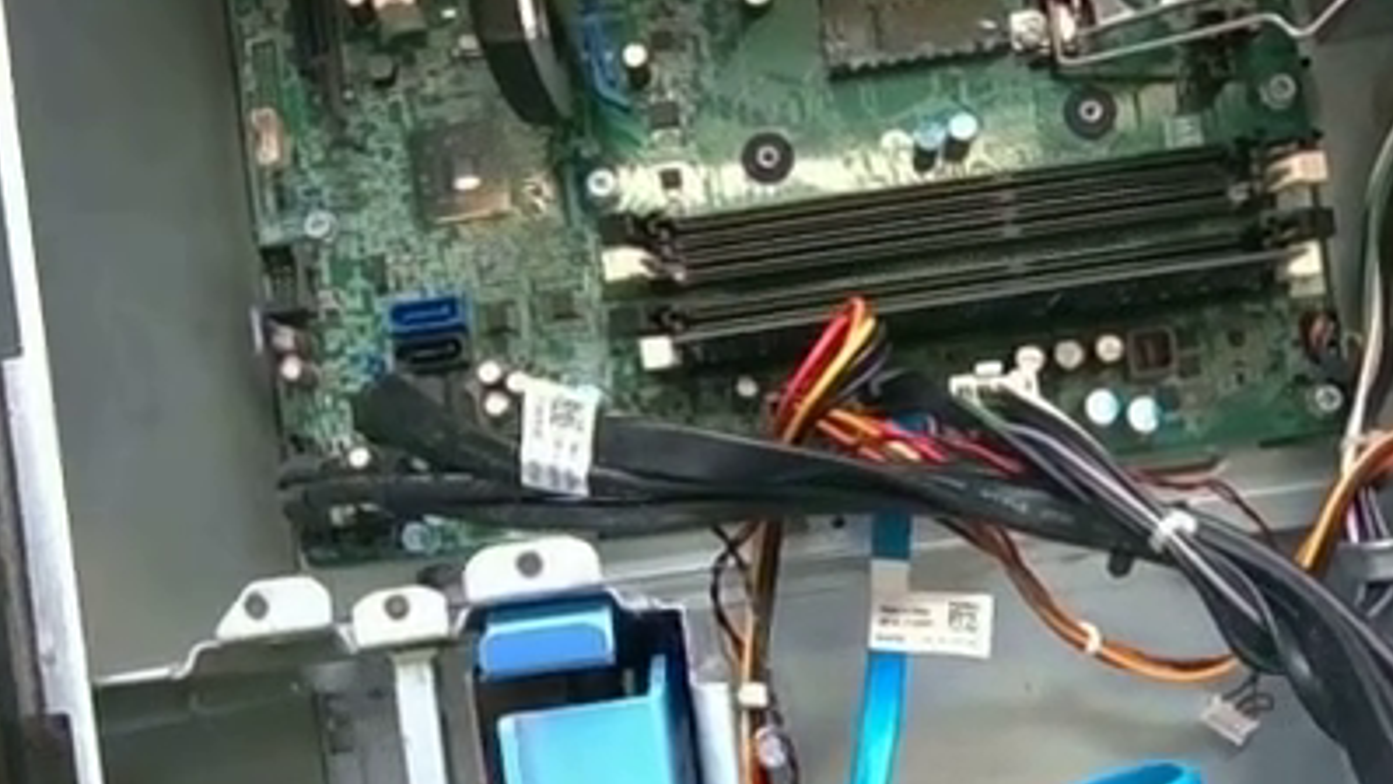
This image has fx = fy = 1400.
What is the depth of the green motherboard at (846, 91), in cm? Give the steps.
Physical size ≈ 24.8 cm
Edge pixels: (243, 103), (1303, 82)
Size in the image = √((1303 - 243)² + (103 - 82)²) = 1060 px
Depth = focal length × physical size / size in the image = 1400 × 24.8 / 1060 = 32.8 cm
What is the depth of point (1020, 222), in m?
0.315
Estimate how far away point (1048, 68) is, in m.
0.322
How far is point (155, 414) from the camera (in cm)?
25.3
